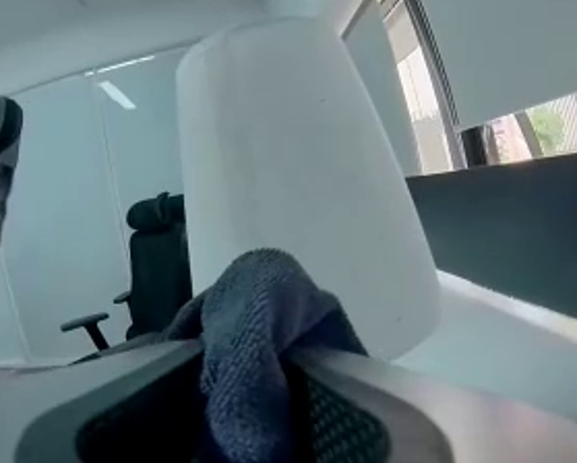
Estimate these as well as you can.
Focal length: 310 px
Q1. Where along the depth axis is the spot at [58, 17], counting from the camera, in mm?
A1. 2036 millimeters

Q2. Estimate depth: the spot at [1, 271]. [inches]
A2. 89.6 inches

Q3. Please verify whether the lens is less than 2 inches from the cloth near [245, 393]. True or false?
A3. false

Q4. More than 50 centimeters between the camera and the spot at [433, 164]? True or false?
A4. true

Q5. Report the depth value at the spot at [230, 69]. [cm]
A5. 13.9 centimeters

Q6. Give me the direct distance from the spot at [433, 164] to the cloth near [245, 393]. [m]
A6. 1.186 meters

